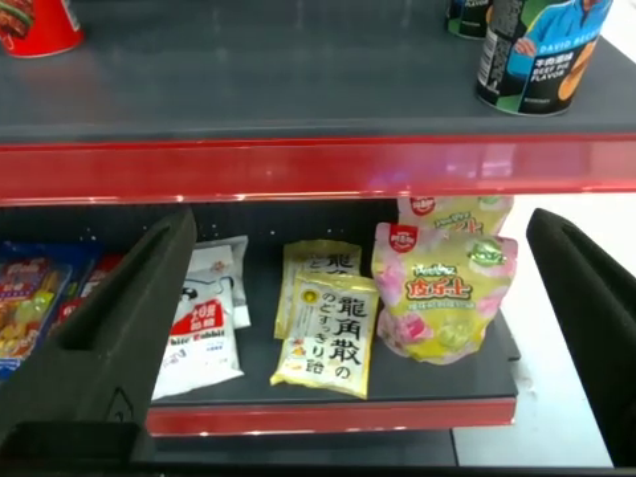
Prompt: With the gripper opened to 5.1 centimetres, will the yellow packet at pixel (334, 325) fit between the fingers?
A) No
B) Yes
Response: A

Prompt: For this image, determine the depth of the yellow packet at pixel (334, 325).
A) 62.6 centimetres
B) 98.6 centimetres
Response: A

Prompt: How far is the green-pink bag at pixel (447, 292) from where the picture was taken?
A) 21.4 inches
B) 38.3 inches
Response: A

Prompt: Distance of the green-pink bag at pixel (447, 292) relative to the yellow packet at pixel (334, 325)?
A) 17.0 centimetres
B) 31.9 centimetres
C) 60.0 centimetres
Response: A

